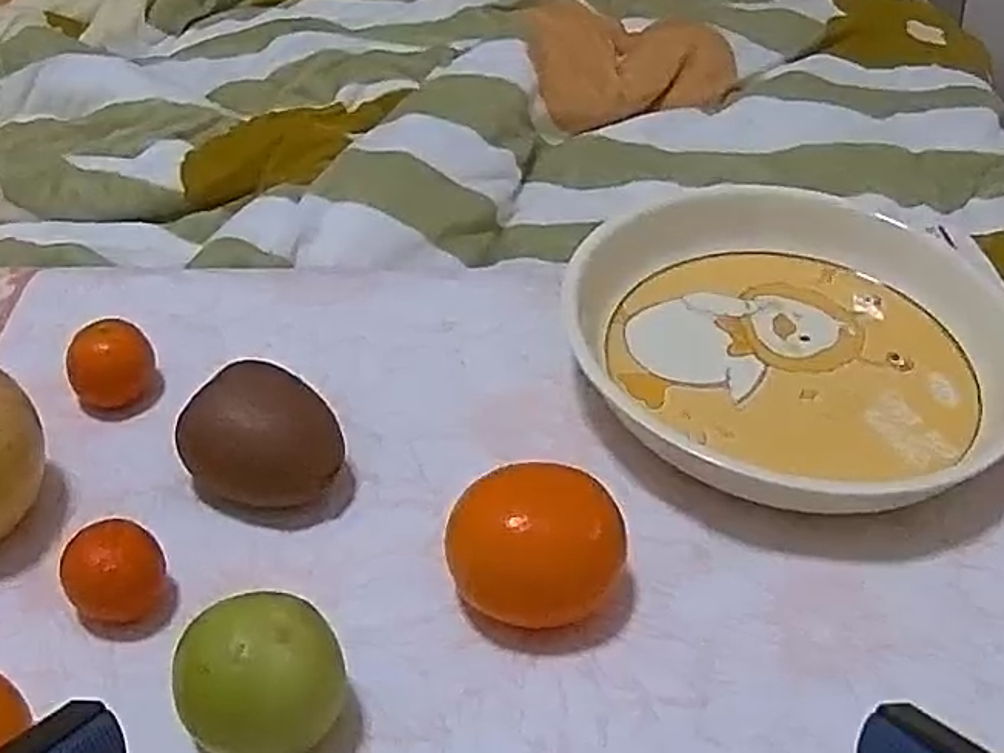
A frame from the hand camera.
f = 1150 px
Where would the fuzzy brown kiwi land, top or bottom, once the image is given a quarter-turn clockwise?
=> top
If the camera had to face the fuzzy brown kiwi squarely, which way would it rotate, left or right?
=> left
